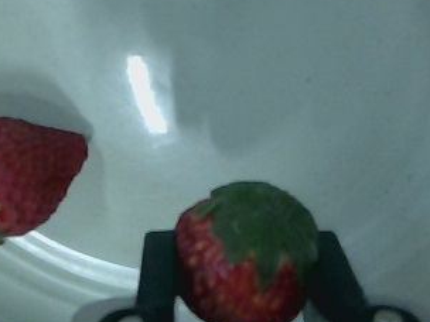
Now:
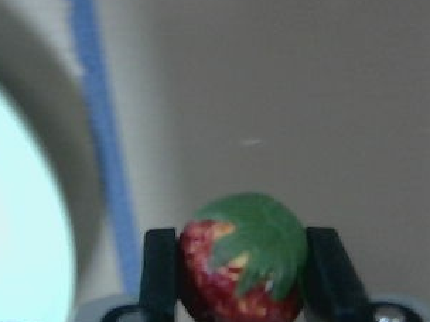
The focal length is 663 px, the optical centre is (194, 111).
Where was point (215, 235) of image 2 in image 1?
moved
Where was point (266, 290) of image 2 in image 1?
moved
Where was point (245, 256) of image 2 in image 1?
moved
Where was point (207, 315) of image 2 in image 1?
moved
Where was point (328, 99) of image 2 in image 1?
out of view
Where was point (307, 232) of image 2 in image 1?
on the gripper
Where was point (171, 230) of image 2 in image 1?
on the gripper
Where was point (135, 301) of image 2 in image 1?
on the gripper
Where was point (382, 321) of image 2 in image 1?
on the gripper
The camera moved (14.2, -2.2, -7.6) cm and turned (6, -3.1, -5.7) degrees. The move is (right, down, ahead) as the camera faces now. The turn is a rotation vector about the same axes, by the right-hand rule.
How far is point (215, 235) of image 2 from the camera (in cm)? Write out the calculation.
Match in image 1: it moved, so can't triangulate
Depth by eye ≈ 13.7 cm
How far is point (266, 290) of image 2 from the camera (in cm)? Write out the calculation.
Match in image 1: it moved, so can't triangulate
Depth by eye ≈ 13.3 cm
